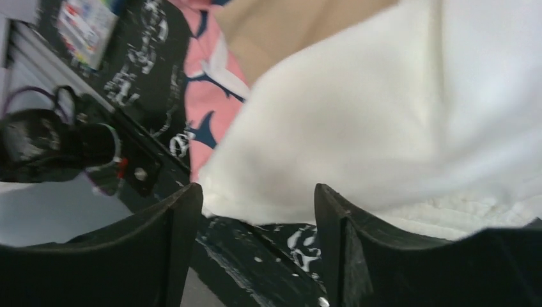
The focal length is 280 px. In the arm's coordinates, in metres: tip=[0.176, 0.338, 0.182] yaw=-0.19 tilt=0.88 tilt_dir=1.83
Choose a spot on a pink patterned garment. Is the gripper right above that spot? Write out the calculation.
Pink patterned garment: at (217, 89)
Going straight down, the gripper lands at: (306, 169)
Gap right in the picture ≈ -0.133 m
Gap up in the picture ≈ 0.077 m
Picture right, in the arm's axes = (cos(yaw), sin(yaw)) = (cos(-0.19), sin(-0.19)) = (0.982, -0.189)
Picture up, in the arm's axes = (-sin(yaw), cos(yaw)) = (0.189, 0.982)
Move = gap right × picture right + gap up × picture up = -0.133 × (0.982, -0.189) + 0.077 × (0.189, 0.982) = (-0.116, 0.101) m
Target = tip + move = (0.176, 0.338) + (-0.116, 0.101) = (0.060, 0.439) m
Distance to move = √((-0.116)² + 0.101²) = 0.154 m
Lined up (within 0.02 m)? 0.154 ≥ 0.02, so no
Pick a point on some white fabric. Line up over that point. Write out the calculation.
White fabric: at (394, 115)
Going straight down, the gripper lands at: (306, 169)
Gap right in the picture ≈ 0.061 m
Gap up in the picture ≈ 0.040 m
Picture right, in the arm's axes = (cos(yaw), sin(yaw)) = (cos(-0.19), sin(-0.19)) = (0.982, -0.189)
Picture up, in the arm's axes = (-sin(yaw), cos(yaw)) = (0.189, 0.982)
Move = gap right × picture right + gap up × picture up = 0.061 × (0.982, -0.189) + 0.040 × (0.189, 0.982) = (0.067, 0.028) m
Target = tip + move = (0.176, 0.338) + (0.067, 0.028) = (0.243, 0.366) m
Distance to move = √(0.067² + 0.028²) = 0.073 m
Lined up already (within 0.02 m)? 0.073 ≥ 0.02, so no
